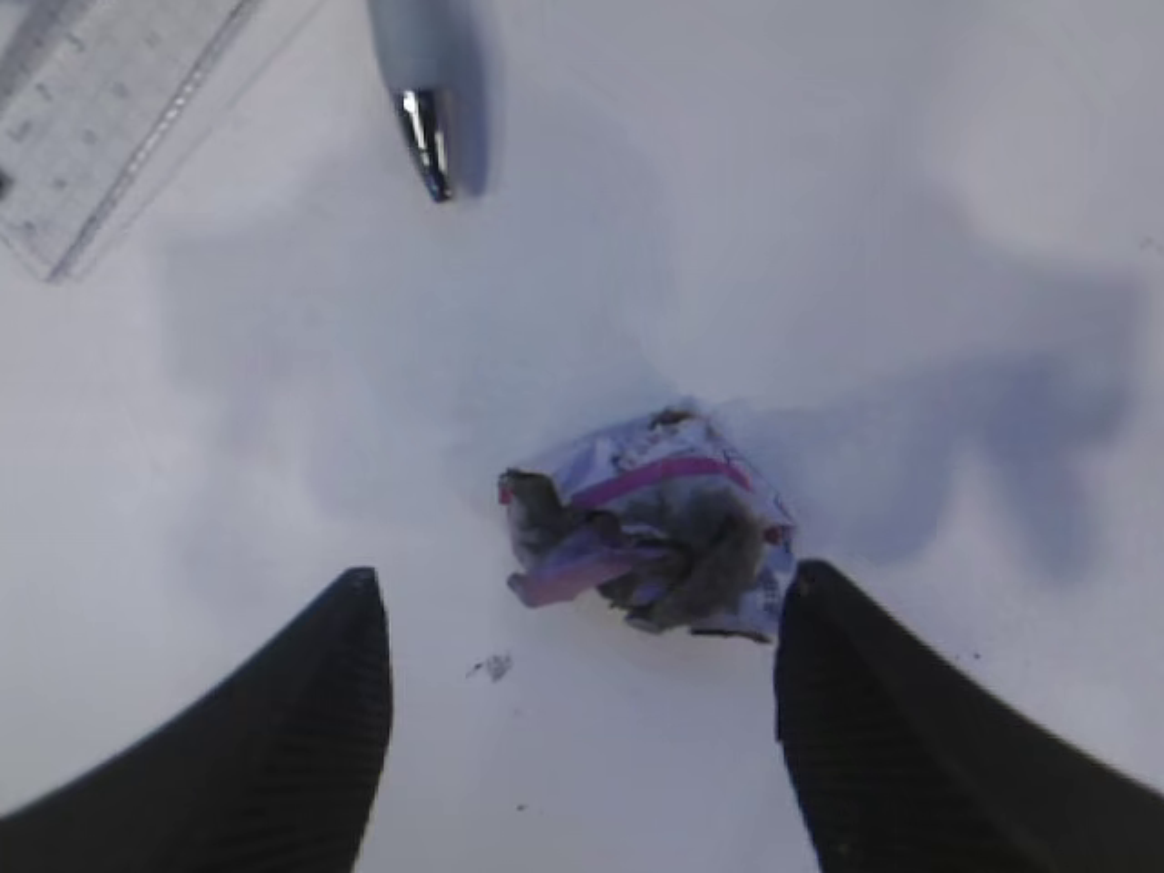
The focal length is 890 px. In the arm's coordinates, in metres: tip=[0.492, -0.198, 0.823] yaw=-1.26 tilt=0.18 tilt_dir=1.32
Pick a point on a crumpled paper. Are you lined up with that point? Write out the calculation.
Crumpled paper: pixel (646, 528)
Spot straight below the gripper: (586, 550)
Gap right in the picture ≈ 0.009 m
Gap up in the picture ≈ 0.005 m
Picture right, in the arm's axes = (cos(yaw), sin(yaw)) = (cos(-1.26), sin(-1.26)) = (0.306, -0.952)
Picture up, in the arm's axes = (-sin(yaw), cos(yaw)) = (0.952, 0.306)
Move = gap right · picture right + gap up · picture up = 0.009 · (0.306, -0.952) + 0.005 · (0.952, 0.306) = (0.008, -0.007) m
New position = tip + move = (0.492, -0.198) + (0.008, -0.007) = (0.500, -0.205) m
Distance to move = √(0.008² + (-0.007)²) = 0.011 m
Lined up (within 0.02 m)? 0.011 < 0.02, so yes
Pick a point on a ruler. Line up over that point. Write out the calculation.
Ruler: pixel (113, 113)
Spot straight below the gripper: (586, 550)
Gap right in the picture ≈ -0.080 m
Gap up in the picture ≈ 0.060 m
Picture right, in the arm's axes = (cos(yaw), sin(yaw)) = (cos(-1.26), sin(-1.26)) = (0.306, -0.952)
Picture up, in the arm's axes = (-sin(yaw), cos(yaw)) = (0.952, 0.306)
Move = gap right · picture right + gap up · picture up = -0.080 · (0.306, -0.952) + 0.060 · (0.952, 0.306) = (0.033, 0.095) m
New position = tip + move = (0.492, -0.198) + (0.033, 0.095) = (0.525, -0.103) m
Distance to move = √(0.033² + 0.095²) = 0.101 m
Already lined up (within 0.02 m)? 0.101 ≥ 0.02, so no
